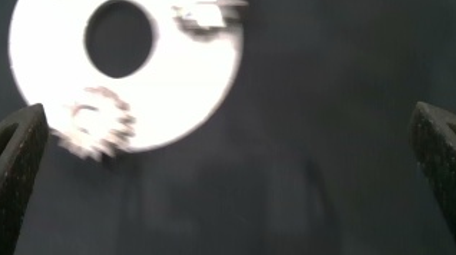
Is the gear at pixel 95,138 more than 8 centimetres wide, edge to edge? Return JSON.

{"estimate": false}

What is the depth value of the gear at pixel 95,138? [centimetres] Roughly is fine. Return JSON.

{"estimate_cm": 27}

